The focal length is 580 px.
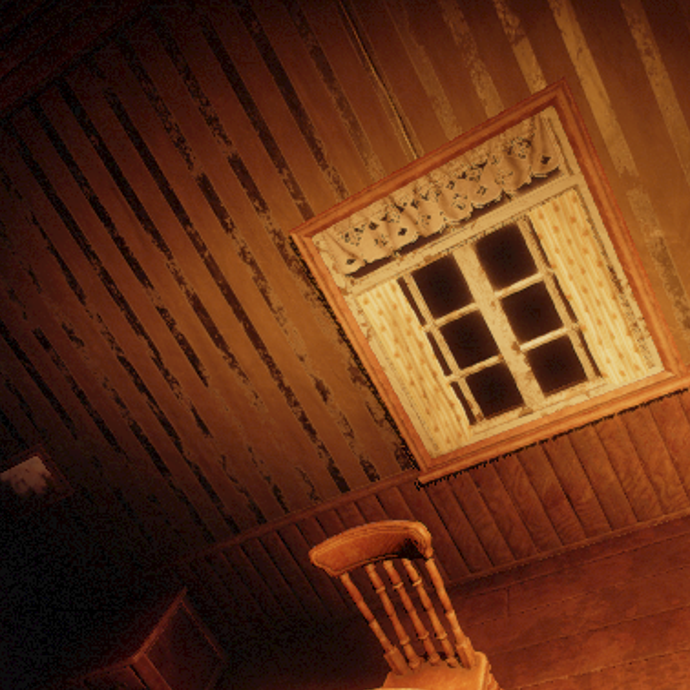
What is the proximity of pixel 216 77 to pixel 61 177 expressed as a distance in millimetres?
1137

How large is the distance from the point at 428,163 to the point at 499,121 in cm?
39

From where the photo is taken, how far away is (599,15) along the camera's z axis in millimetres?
2614

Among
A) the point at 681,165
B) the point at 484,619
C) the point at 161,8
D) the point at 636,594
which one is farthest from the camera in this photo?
the point at 484,619

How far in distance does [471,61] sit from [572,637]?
2.92m

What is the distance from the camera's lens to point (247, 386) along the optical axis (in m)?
3.69

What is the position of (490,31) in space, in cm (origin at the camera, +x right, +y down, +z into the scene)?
(69, -148, 275)

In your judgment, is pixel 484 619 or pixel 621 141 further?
pixel 484 619

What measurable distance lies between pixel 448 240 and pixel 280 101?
113 cm

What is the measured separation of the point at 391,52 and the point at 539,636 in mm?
3088

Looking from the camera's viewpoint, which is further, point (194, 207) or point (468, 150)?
point (194, 207)

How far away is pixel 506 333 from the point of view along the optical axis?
3.18 meters

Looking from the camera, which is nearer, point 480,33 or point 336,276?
point 480,33

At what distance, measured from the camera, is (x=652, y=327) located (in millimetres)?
2895

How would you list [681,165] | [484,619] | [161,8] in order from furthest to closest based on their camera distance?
[484,619] → [161,8] → [681,165]

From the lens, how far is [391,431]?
355cm

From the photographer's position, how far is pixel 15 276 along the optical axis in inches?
152

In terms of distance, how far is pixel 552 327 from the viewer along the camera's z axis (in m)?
10.5

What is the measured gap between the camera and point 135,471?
4126 mm

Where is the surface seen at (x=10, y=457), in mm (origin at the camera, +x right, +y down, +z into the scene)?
(-2371, 805, 4362)

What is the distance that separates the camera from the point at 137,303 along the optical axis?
3698 mm

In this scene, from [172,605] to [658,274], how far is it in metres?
3.69

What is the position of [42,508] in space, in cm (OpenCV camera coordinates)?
(-219, 120, 445)
